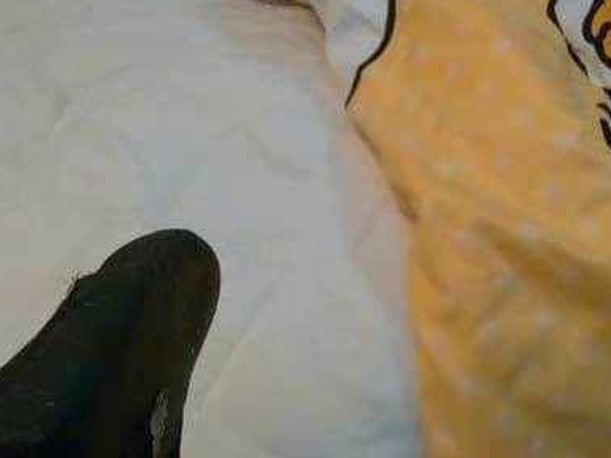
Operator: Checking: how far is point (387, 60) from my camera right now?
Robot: Roughly 38.4 centimetres
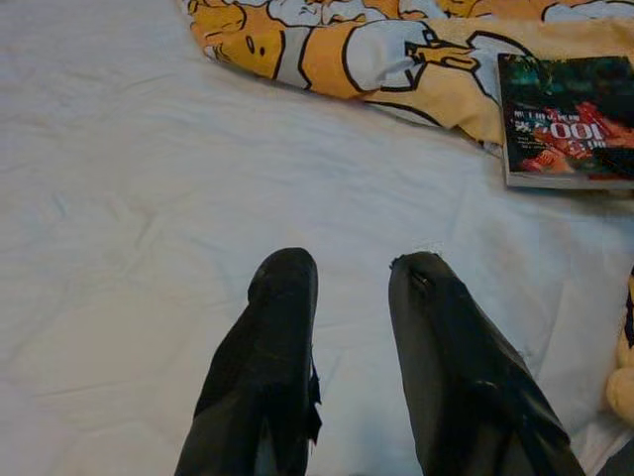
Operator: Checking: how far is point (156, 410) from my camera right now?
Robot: Roughly 28.5 centimetres
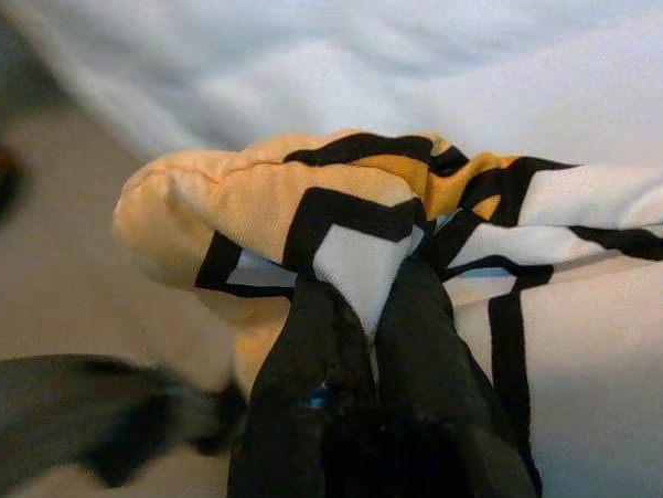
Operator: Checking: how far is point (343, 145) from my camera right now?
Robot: Roughly 9.2 centimetres
